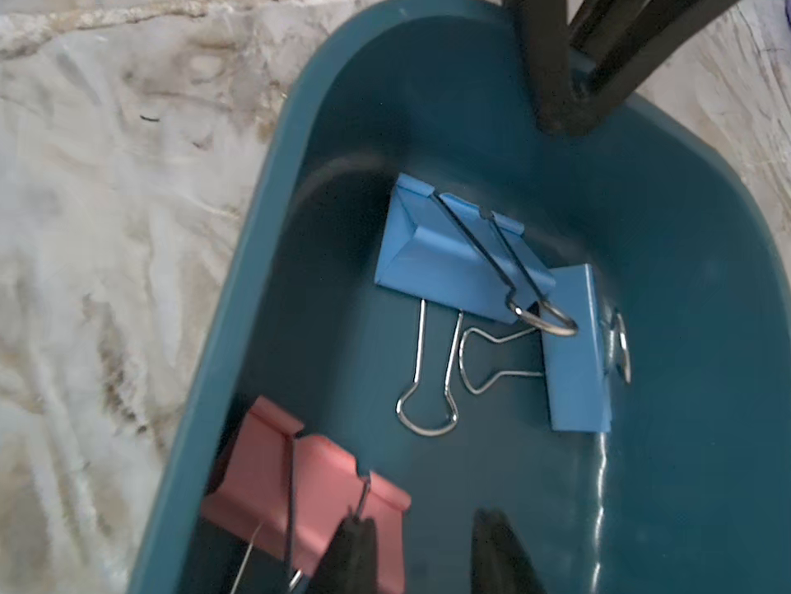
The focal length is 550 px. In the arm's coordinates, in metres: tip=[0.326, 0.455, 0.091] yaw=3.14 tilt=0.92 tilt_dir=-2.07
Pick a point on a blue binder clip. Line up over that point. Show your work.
Blue binder clip: pixel (457, 257)
Where the gripper would land: (326, 505)
Gap right in the picture ≈ 0.032 m
Gap up in the picture ≈ 0.060 m
Picture right, in the arm's axes = (cos(yaw), sin(yaw)) = (cos(3.14), sin(3.14)) = (-1.000, 0.002)
Picture up, in the arm's axes = (-sin(yaw), cos(yaw)) = (-0.002, -1.000)
Move = gap right · picture right + gap up · picture up = 0.032 · (-1.000, 0.002) + 0.060 · (-0.002, -1.000) = (-0.032, -0.060) m
Goal = tip + move = (0.326, 0.455) + (-0.032, -0.060) = (0.294, 0.395) m
Distance to move = √((-0.032)² + (-0.060)²) = 0.068 m
Lined up to begin with (within 0.02 m)? 0.068 ≥ 0.02, so no
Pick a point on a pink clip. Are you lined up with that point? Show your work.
Pink clip: pixel (248, 504)
Where the gripper would land: (326, 505)
Gap right in the picture ≈ -0.019 m
Gap up in the picture ≈ 0.002 m
Picture right, in the arm's axes = (cos(yaw), sin(yaw)) = (cos(3.14), sin(3.14)) = (-1.000, 0.002)
Picture up, in the arm's axes = (-sin(yaw), cos(yaw)) = (-0.002, -1.000)
Move = gap right · picture right + gap up · picture up = -0.019 · (-1.000, 0.002) + 0.002 · (-0.002, -1.000) = (0.019, -0.002) m
Goal = tip + move = (0.326, 0.455) + (0.019, -0.002) = (0.345, 0.453) m
Distance to move = √(0.019² + (-0.002)²) = 0.019 m
Lined up (within 0.02 m)? 0.019 < 0.02, so yes
